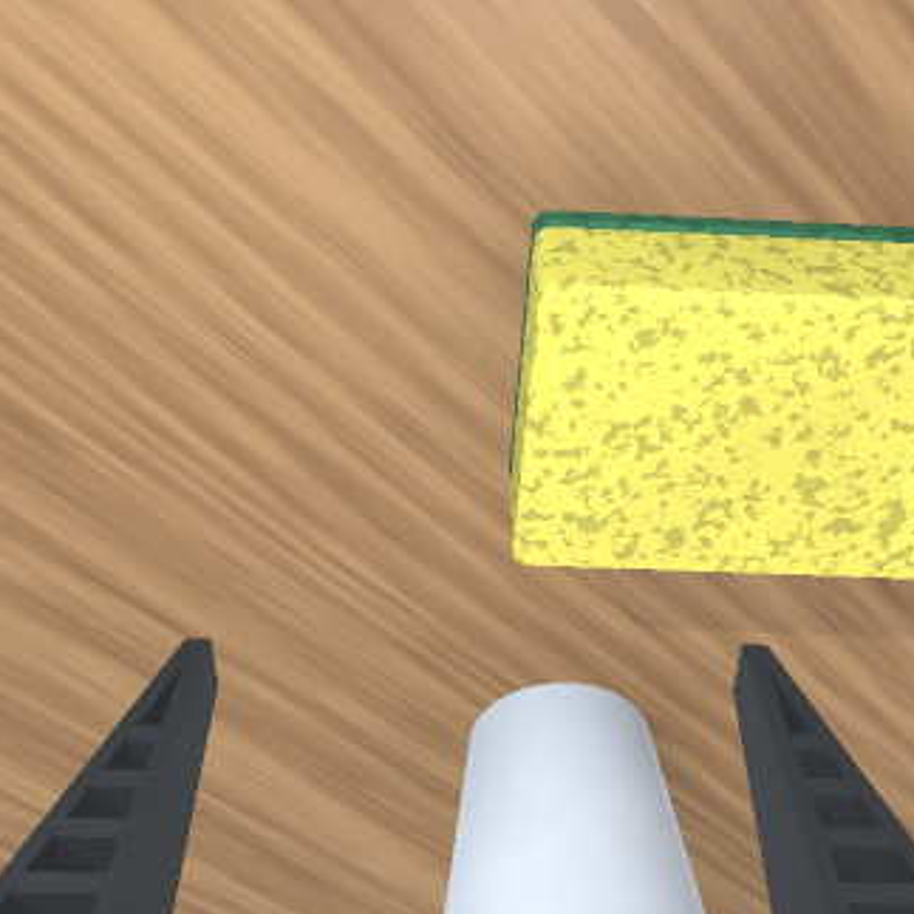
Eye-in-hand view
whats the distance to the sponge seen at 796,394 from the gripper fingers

111 millimetres.

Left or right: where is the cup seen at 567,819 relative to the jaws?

right

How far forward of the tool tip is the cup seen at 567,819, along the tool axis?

81 millimetres more.

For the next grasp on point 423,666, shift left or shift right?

Left!

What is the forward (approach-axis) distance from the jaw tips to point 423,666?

Point 423,666: 126 millimetres.

